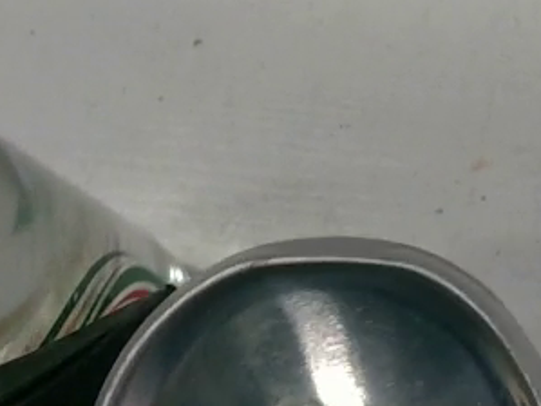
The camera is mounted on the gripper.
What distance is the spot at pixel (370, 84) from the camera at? About 22.9 cm
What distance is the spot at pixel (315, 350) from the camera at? About 10.1 cm
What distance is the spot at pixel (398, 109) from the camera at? About 22.4 cm
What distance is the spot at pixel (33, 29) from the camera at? About 26.9 cm
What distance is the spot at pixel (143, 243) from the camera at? About 23.1 cm
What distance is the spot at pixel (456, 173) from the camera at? About 21.2 cm
